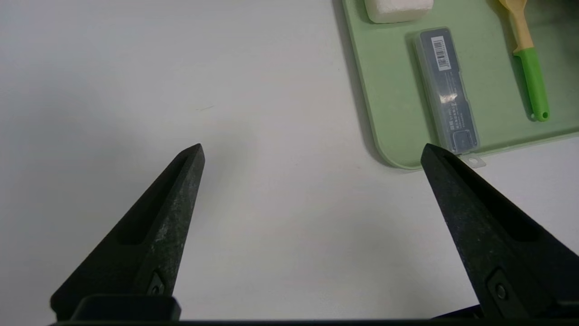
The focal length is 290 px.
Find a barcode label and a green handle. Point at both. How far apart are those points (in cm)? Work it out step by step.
Barcode label: at (443, 62), depth ~ 28.5 cm
Green handle: at (527, 55), depth ~ 29.8 cm
Difference across the image ~ 9.5 cm
Depth difference = 29.8 - 28.5 = 1.3 cm
Distance = sqrt(difference across the image**2 + depth difference**2) = sqrt(9.5**2 + 1.3**2) = 9.6 cm
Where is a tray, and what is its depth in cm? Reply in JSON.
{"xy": [475, 18], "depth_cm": 30.9}
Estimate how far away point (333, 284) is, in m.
0.27
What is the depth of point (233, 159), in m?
0.27
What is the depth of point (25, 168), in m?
0.25
